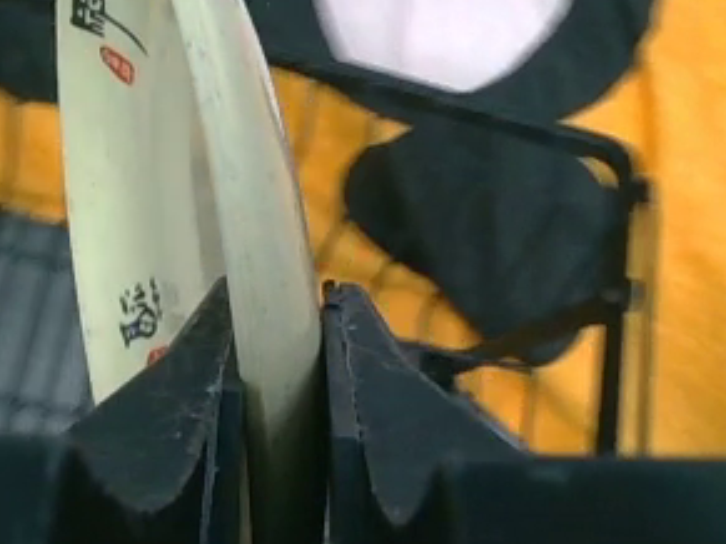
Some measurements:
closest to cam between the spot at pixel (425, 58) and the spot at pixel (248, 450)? The spot at pixel (248, 450).
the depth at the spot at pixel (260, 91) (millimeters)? 115mm.
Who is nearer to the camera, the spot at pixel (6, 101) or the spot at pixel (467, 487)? The spot at pixel (467, 487).
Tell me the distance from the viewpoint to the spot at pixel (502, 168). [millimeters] 455mm.
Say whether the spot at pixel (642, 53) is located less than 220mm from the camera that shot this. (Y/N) N.
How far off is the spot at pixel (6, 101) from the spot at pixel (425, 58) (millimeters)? 187mm.
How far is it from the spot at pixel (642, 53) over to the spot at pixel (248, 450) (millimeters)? 394mm.
